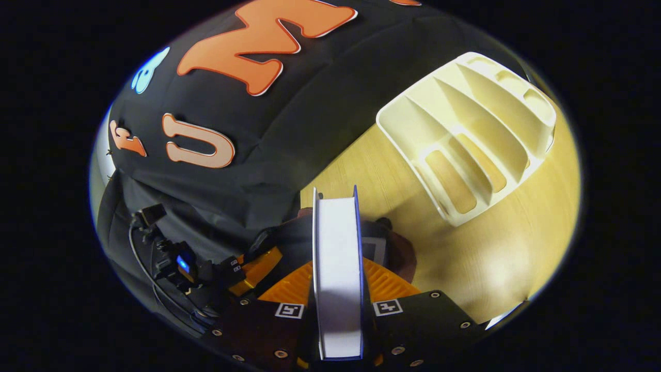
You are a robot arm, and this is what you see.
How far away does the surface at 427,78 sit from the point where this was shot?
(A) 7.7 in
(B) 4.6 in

(A)

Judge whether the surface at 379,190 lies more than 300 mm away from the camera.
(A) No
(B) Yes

(B)

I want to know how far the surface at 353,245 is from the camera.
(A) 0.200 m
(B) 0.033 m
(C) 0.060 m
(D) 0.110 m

(D)

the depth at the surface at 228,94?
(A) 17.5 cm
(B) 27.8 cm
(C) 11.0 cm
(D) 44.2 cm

(B)

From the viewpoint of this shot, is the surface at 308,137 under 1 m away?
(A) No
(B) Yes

(B)

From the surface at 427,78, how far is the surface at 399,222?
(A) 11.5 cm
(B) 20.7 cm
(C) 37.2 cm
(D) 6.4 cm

(C)

